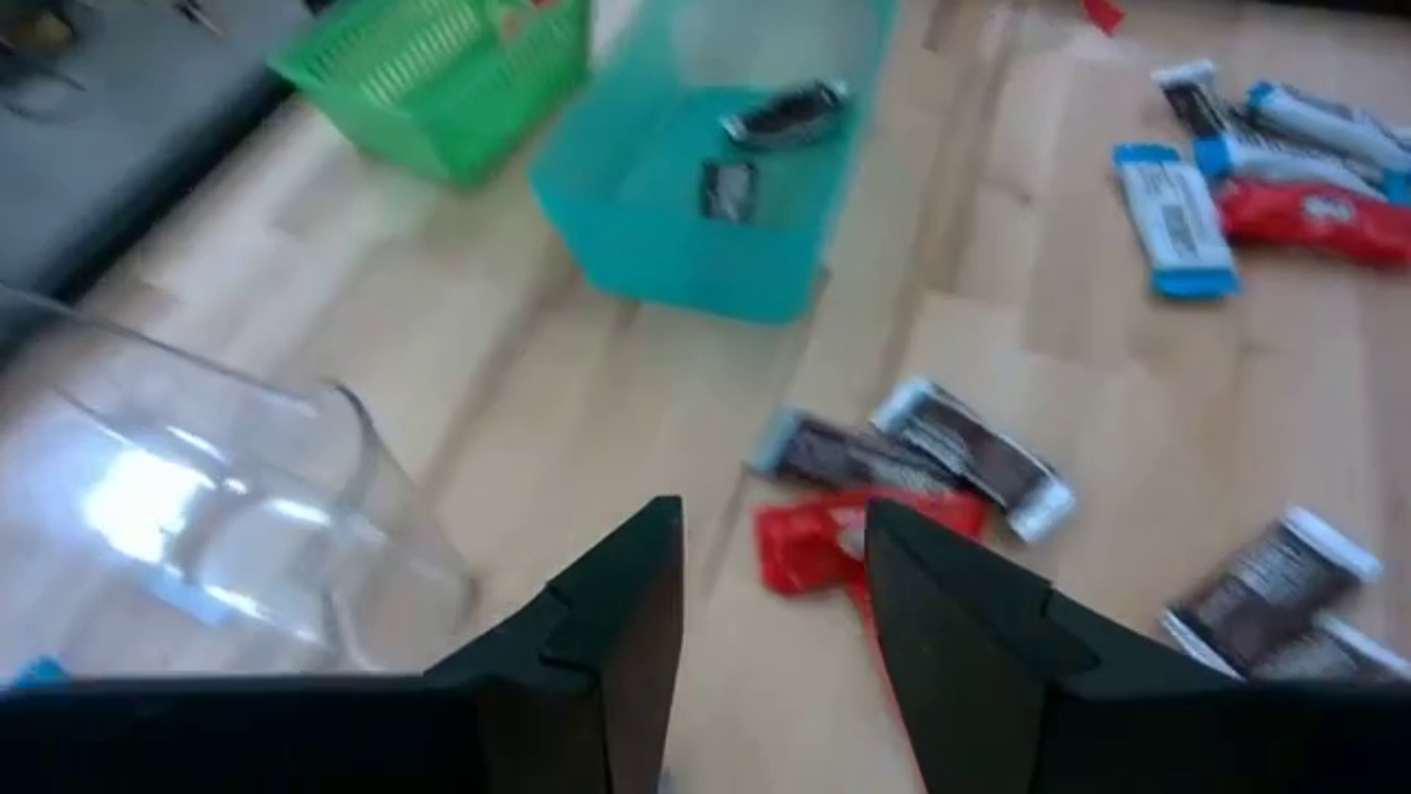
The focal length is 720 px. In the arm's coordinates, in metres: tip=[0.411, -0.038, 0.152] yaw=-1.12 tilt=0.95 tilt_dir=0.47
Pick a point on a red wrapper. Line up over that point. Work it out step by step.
Red wrapper: pixel (1326, 219)
Spot straight below the gripper: (760, 721)
Error right in the picture ≈ 0.257 m
Error up in the picture ≈ 0.196 m
Picture right, in the arm's axes = (cos(yaw), sin(yaw)) = (cos(-1.12), sin(-1.12)) = (0.436, -0.900)
Picture up, in the arm's axes = (-sin(yaw), cos(yaw)) = (0.900, 0.436)
Move = error right * picture right + error up * picture up = 0.257 * (0.436, -0.900) + 0.196 * (0.900, 0.436) = (0.288, -0.146) m
Target = tip + move = (0.411, -0.038) + (0.288, -0.146) = (0.699, -0.184) m
Length of the move = sqrt(0.288^2 + (-0.146)^2) = 0.323 m
Already lined up (within 0.02 m)? 0.323 >= 0.02, so no
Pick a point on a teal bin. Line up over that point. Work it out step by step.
Teal bin: pixel (708, 54)
Spot straight below the gripper: (760, 721)
Error right in the picture ≈ -0.017 m
Error up in the picture ≈ 0.349 m
Picture right, in the arm's axes = (cos(yaw), sin(yaw)) = (cos(-1.12), sin(-1.12)) = (0.436, -0.900)
Picture up, in the arm's axes = (-sin(yaw), cos(yaw)) = (0.900, 0.436)
Move = error right * picture right + error up * picture up = -0.017 * (0.436, -0.900) + 0.349 * (0.900, 0.436) = (0.307, 0.167) m
Target = tip + move = (0.411, -0.038) + (0.307, 0.167) = (0.718, 0.129) m
Length of the move = sqrt(0.307^2 + 0.167^2) = 0.349 m
Already lined up (within 0.02 m)? 0.349 >= 0.02, so no
